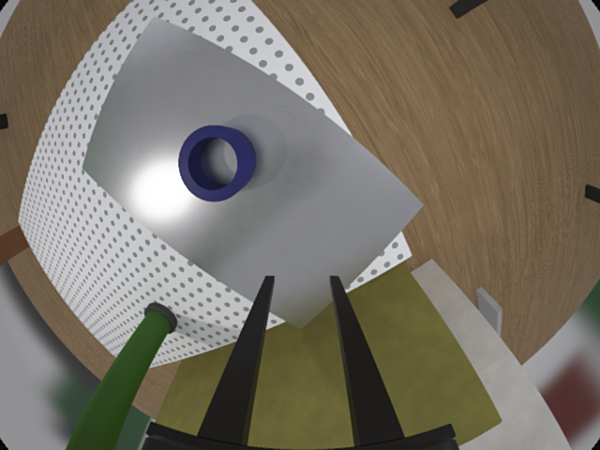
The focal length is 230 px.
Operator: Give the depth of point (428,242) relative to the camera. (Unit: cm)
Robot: about 117.2 cm
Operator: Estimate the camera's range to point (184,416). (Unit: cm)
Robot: about 52.7 cm
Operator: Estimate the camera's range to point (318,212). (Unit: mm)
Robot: about 369 mm
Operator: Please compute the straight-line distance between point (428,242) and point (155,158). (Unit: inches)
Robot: about 51.9 in
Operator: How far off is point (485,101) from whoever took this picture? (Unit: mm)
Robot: about 867 mm
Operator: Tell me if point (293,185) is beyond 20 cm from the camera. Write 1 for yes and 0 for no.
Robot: 1
